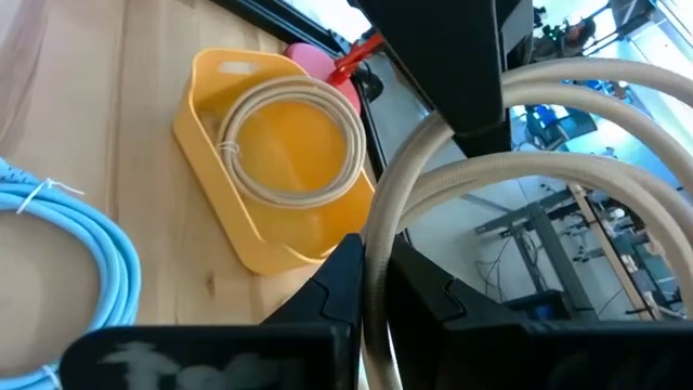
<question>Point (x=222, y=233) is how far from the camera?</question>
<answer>Its depth is about 0.314 m.</answer>
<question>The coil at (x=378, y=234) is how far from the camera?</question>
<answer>Its depth is about 0.095 m.</answer>
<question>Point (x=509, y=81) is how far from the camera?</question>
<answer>Its depth is about 0.097 m.</answer>
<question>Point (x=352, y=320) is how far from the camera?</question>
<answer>Its depth is about 0.060 m.</answer>
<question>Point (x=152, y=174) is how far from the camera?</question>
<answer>Its depth is about 0.291 m.</answer>
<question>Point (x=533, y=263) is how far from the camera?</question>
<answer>Its depth is about 2.748 m.</answer>
